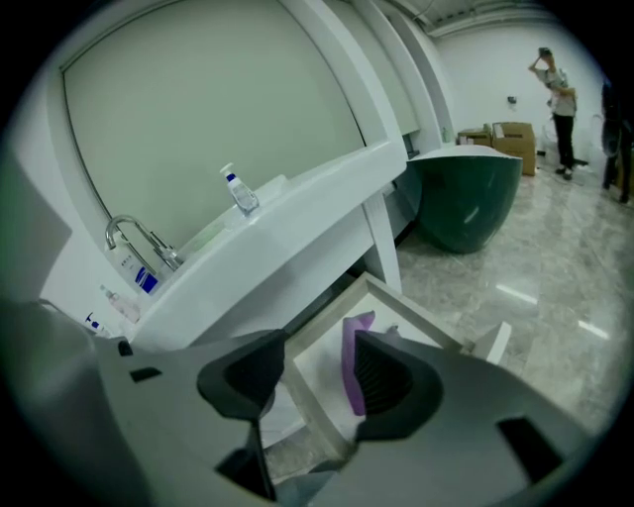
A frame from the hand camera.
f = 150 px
Prompt: How far is the drawer near <420, 312> from where the picture was taken (cm)? Tell me briefly.
Response: I'd say 20.8 cm.

Prompt: Relative to the camera, is the spot at <228, 169> farther off than the spot at <387, 291>? Reply YES or NO.
Response: YES

